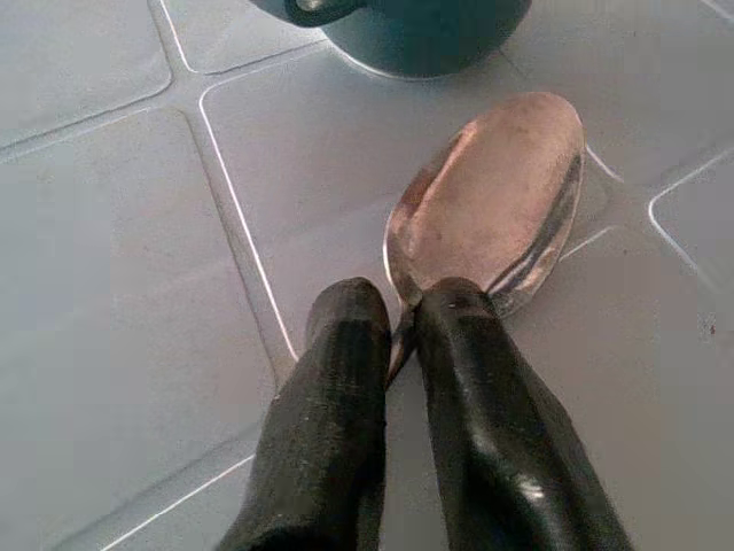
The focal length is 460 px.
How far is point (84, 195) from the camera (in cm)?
12.0
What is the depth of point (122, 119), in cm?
13.5
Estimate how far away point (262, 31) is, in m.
0.160
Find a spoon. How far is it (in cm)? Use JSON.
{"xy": [485, 215], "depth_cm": 11.5}
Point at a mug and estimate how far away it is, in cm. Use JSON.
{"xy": [398, 37], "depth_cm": 12.5}
